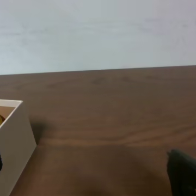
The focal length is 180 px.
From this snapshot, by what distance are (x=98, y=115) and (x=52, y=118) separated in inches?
4.09

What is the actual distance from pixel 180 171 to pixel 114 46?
0.525 metres

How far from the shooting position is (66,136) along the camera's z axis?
346mm

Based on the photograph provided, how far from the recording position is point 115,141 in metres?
0.334

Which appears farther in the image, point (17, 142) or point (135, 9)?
point (135, 9)

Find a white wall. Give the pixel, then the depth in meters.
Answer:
(83,33), 0.546 meters

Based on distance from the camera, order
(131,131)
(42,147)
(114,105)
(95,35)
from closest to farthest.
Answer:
(42,147)
(131,131)
(114,105)
(95,35)

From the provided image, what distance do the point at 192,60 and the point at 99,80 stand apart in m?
0.316

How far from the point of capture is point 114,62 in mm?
603

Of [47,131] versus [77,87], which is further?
[77,87]

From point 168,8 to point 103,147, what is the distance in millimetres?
439

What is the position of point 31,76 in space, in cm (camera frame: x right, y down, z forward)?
(-23.0, -7.4, 58.8)

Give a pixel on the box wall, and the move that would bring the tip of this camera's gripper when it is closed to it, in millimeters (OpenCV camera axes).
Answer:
(13,136), offset (-117, 23, 157)

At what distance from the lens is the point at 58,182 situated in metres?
0.264

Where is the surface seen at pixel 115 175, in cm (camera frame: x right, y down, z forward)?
(2.7, 11.9, 27.6)

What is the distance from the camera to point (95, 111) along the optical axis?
414 mm

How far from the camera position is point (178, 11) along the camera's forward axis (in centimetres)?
52.4

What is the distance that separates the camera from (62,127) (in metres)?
0.370

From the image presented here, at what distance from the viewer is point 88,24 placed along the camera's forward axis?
0.533m
